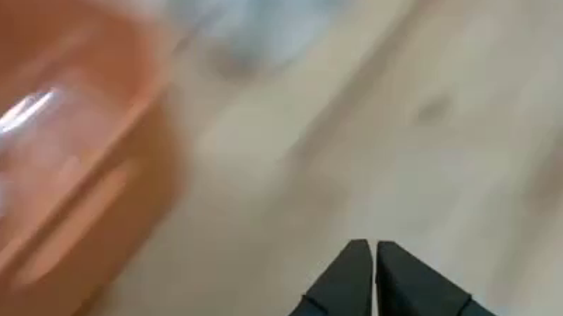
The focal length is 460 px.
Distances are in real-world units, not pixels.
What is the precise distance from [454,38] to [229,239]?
6.42 inches

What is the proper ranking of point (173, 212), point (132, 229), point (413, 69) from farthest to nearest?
point (413, 69)
point (173, 212)
point (132, 229)

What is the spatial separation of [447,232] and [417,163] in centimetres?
3.7

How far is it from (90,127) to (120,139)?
3.82 inches

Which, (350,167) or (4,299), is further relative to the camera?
(350,167)

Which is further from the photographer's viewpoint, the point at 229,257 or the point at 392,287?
the point at 229,257

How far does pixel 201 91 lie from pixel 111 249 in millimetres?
97

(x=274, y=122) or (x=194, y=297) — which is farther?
(x=274, y=122)

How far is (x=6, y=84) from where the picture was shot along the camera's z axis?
0.835 ft

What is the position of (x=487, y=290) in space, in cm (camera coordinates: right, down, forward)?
(9.0, 5.8, 18.7)

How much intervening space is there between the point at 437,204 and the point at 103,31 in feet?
0.53

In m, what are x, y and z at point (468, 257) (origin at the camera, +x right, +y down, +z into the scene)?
(0.084, 0.045, 0.194)

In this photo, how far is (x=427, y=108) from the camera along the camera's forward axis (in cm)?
23.0

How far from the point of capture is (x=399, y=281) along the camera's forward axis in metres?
0.08

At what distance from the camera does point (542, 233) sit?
195 mm

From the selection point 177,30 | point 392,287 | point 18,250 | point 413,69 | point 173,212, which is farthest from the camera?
point 177,30

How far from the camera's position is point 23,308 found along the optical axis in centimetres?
15.9

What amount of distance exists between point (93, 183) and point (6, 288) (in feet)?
0.13

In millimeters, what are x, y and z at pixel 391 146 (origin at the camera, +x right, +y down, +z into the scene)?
(55, -6, 223)

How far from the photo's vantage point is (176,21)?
0.27 metres

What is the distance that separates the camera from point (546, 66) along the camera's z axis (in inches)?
9.21

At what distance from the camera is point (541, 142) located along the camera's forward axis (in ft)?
0.70

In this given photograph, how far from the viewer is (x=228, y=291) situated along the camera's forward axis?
0.657ft
